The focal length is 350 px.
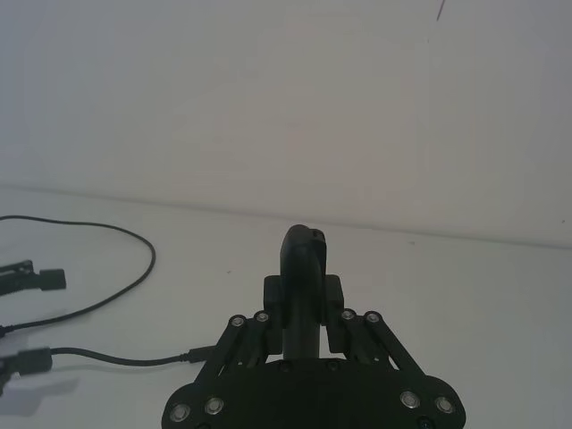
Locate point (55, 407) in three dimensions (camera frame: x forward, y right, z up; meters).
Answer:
(0.268, -0.178, -0.148)

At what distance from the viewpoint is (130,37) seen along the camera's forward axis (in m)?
0.457

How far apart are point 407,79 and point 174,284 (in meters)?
0.362

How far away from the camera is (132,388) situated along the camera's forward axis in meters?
0.274

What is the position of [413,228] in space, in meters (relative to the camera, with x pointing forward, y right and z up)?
(0.513, 0.184, -0.020)

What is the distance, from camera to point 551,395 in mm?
287

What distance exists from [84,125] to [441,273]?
1.815 feet

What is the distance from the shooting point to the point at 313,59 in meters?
0.428

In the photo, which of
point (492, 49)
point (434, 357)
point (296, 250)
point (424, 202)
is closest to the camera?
point (296, 250)

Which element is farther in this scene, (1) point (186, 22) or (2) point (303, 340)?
(1) point (186, 22)

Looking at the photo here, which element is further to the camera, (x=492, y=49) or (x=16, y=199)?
(x=16, y=199)

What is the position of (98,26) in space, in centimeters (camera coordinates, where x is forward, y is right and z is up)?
(45.7, -24.8, 24.8)

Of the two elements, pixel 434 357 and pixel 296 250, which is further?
pixel 434 357

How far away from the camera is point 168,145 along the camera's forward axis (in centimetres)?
52.9

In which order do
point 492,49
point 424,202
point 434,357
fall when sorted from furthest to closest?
point 424,202
point 492,49
point 434,357

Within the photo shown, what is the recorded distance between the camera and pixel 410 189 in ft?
1.608

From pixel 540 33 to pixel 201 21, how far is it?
0.384 metres

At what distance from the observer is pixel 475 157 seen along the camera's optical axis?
45.3 cm

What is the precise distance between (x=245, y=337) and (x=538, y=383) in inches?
11.61

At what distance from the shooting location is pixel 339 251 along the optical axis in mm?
446

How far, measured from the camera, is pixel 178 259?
1.419ft

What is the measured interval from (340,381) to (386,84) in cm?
39.9

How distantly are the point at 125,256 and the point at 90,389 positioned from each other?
7.58 inches
